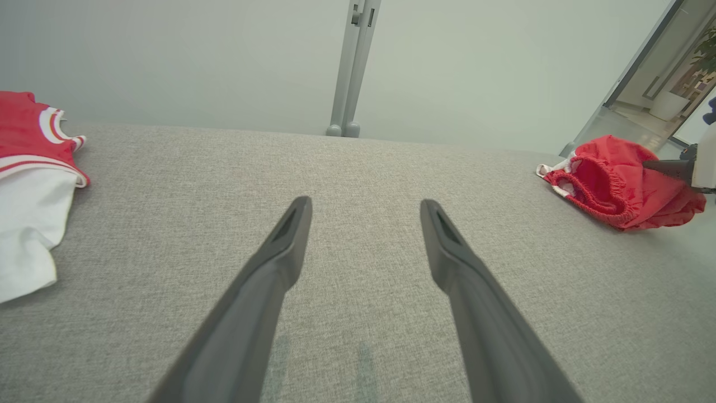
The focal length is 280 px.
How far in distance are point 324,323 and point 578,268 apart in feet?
0.789

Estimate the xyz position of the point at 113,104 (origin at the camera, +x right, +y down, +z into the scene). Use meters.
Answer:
(-0.462, -0.162, 0.501)

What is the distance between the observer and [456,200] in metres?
0.287

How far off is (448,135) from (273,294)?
83.9 centimetres

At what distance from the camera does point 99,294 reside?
142mm

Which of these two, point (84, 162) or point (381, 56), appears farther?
point (381, 56)

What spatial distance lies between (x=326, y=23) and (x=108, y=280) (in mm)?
541

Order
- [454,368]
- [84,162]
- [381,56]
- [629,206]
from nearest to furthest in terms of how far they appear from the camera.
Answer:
[454,368] → [84,162] → [629,206] → [381,56]

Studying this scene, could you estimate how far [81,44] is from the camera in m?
0.431

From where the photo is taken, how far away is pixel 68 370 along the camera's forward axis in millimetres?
114

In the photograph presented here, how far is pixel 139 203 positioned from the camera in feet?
0.638

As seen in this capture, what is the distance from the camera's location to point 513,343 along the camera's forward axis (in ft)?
0.175

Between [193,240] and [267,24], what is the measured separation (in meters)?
0.470

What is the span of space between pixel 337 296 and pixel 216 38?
0.527 meters

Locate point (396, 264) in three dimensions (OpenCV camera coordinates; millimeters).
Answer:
(29, 54, 201)

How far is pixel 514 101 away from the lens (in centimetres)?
82.1

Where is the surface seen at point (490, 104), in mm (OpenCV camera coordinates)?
(392, -253, 801)

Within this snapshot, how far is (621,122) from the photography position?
276.7cm

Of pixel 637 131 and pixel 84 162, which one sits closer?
pixel 84 162

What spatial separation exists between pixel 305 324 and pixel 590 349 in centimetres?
19.9

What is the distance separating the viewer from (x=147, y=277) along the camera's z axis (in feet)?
0.507

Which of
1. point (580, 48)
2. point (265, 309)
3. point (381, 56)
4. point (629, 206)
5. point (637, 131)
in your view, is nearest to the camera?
point (265, 309)

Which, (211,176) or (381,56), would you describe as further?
(381,56)
